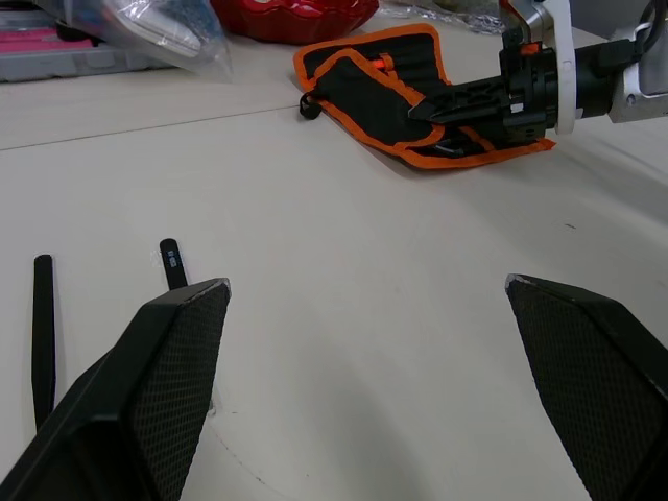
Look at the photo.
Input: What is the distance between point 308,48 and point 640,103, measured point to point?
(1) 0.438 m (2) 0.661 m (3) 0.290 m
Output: (3) 0.290 m
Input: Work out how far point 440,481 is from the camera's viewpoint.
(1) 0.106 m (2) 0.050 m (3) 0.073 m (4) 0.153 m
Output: (4) 0.153 m
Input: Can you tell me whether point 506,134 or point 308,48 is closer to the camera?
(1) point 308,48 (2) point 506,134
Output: (2) point 506,134
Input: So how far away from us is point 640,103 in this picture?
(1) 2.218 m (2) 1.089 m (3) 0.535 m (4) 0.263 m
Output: (4) 0.263 m
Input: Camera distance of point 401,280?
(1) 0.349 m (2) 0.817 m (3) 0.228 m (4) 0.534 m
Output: (3) 0.228 m
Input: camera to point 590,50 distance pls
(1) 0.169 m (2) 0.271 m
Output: (2) 0.271 m
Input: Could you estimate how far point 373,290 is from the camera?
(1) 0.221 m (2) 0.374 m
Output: (1) 0.221 m
